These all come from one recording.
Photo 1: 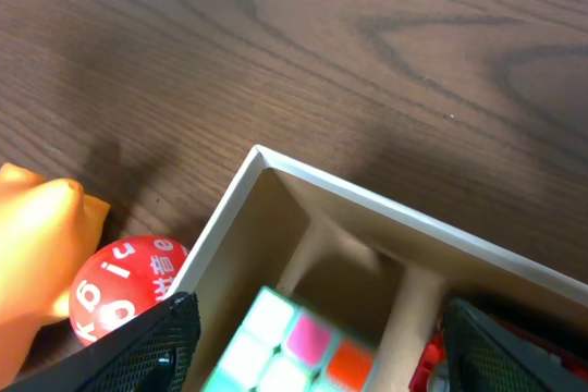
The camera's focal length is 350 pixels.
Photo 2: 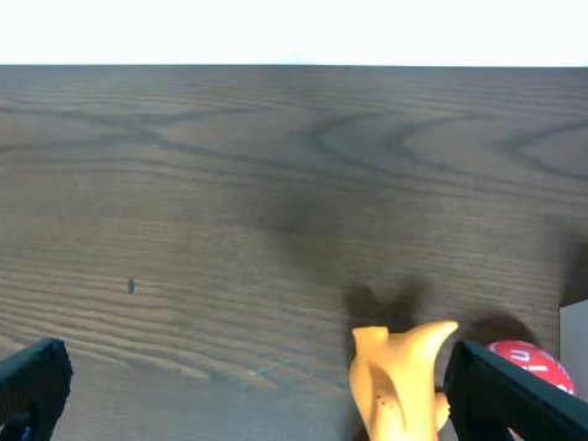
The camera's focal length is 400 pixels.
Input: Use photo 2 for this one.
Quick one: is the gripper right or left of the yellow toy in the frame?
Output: left
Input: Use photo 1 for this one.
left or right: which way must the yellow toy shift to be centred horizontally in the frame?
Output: right
